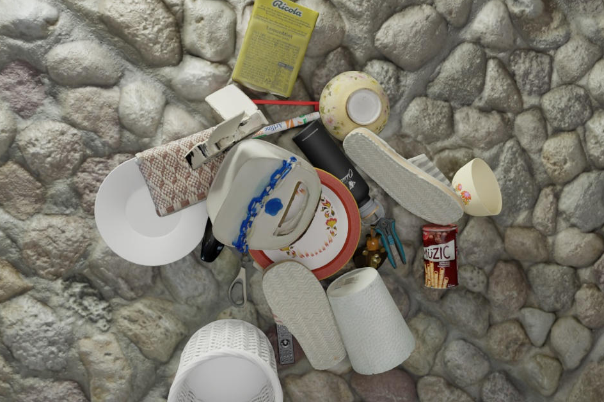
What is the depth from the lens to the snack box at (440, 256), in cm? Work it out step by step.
Edge pixels: (439, 225), (440, 288)
True span across the line of sight ≈ 12.8 cm
Span in the image = √((440 − 439)² + (288 − 225)²) = 63 px
Focal length ≈ 590 px
Depth = focal length × true span ÷ span in the image = 590 × 12.8 ÷ 63 = 119.9 cm
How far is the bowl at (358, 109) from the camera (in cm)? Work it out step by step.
Edge pixels: (319, 105), (390, 105)
True span across the line of sight ≈ 13.7 cm
Span in the image = 390 − 319 = 71 px
Depth = focal length × true span ÷ span in the image = 590 × 13.7 ÷ 71 = 113.8 cm
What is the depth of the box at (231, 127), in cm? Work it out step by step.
Edge pixels: (185, 160), (261, 111)
True span across the line of sight ≈ 15.4 cm
Span in the image = √((261 − 185)² + (160 − 111)²) = 90 px
Depth = focal length × true span ÷ span in the image = 590 × 15.4 ÷ 90 = 101.0 cm
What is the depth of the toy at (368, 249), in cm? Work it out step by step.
Edge pixels: (379, 233), (357, 268)
True span across the line of sight ≈ 8.1 cm
Span in the image = √((379 − 357)² + (268 − 233)²) = 41 px
Depth = focal length × true span ÷ span in the image = 590 × 8.1 ÷ 41 = 116.6 cm
